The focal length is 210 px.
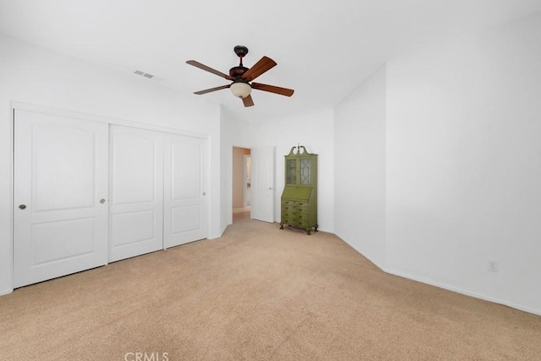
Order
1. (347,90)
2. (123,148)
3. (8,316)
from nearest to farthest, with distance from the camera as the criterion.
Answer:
(8,316) < (123,148) < (347,90)

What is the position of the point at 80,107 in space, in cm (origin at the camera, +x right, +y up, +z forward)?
(-243, 94, 265)

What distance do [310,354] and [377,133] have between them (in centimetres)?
272

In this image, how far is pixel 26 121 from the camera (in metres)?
2.34

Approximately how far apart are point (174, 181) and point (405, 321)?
3.63 metres

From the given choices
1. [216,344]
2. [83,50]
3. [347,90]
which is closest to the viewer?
[216,344]

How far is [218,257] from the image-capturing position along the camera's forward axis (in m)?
3.22

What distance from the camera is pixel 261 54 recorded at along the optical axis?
250 centimetres

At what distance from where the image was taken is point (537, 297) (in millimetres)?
1898

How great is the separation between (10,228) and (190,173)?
2.16 meters

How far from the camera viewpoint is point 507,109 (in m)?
2.02

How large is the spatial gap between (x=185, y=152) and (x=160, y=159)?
0.45 metres

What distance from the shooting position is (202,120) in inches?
154

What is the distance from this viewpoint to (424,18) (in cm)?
197

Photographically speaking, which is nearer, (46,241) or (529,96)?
(529,96)

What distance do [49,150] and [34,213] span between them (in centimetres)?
75

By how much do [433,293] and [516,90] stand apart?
222cm

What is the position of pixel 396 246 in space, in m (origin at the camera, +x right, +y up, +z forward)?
(1.65, -0.87, 2.69)

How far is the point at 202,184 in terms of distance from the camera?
4055 millimetres

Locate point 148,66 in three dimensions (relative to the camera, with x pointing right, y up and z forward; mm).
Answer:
(-1659, 1548, 2805)

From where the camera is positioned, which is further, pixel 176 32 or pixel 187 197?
pixel 187 197

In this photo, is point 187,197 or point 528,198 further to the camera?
point 187,197

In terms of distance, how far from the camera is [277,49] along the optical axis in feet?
7.94
